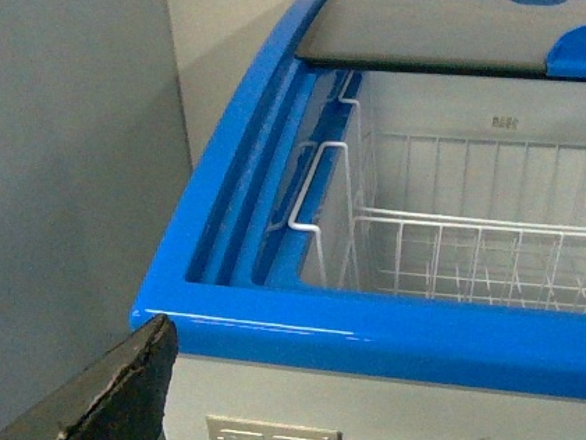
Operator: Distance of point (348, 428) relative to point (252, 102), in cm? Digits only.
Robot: 22.6
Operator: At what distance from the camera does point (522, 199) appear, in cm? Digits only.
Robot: 75.5
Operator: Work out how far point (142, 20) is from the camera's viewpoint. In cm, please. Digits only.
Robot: 74.0
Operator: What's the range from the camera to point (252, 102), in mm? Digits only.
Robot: 390
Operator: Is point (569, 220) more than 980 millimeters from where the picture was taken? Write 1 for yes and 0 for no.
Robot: 0
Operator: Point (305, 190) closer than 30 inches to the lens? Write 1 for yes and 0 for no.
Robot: 1
